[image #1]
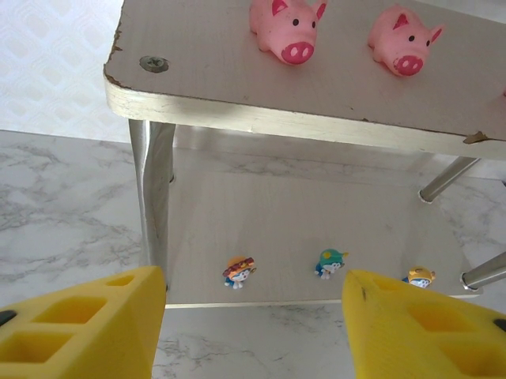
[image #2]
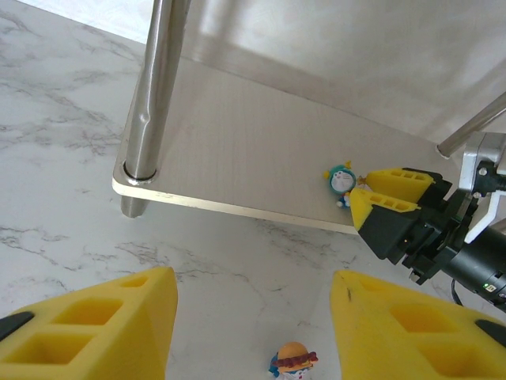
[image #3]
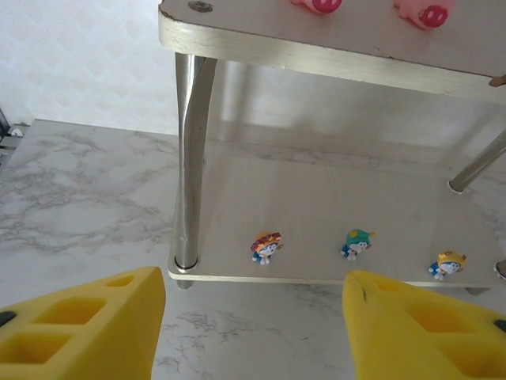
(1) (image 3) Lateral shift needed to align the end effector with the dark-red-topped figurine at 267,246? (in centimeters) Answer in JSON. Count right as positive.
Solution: {"right_cm": 1.2}
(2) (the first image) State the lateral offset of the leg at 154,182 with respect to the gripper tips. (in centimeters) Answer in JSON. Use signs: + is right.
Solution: {"right_cm": -6.0}
